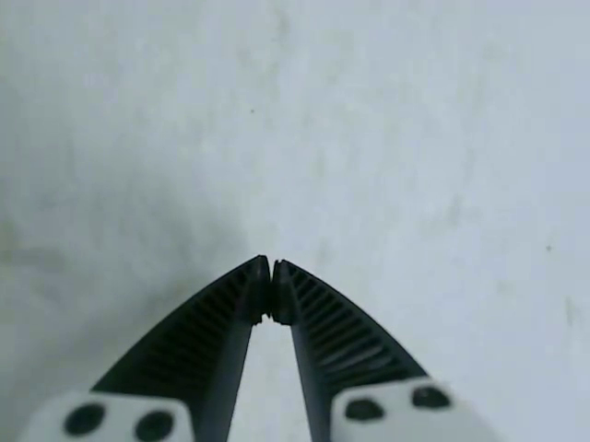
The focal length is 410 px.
Give me the direct distance from point x=121, y=145 to point x=321, y=109.
A. 77 millimetres
B. 144 millimetres

A. 77 millimetres

What distance separates point x=53, y=361 from the camera?
A. 349 millimetres
B. 137 millimetres
C. 86 millimetres
D. 219 millimetres

B. 137 millimetres

In this picture, how far from the camera is point x=171, y=325?
A. 101 millimetres
B. 46 millimetres

A. 101 millimetres

distance from camera to point x=321, y=109?
A. 78 millimetres
B. 170 millimetres

B. 170 millimetres

Less than 200 millimetres between the lens and point x=241, y=284?
A. Yes
B. No

A. Yes

How far off is point x=44, y=330 from whoever took this picture?
A. 135 millimetres
B. 96 millimetres

A. 135 millimetres

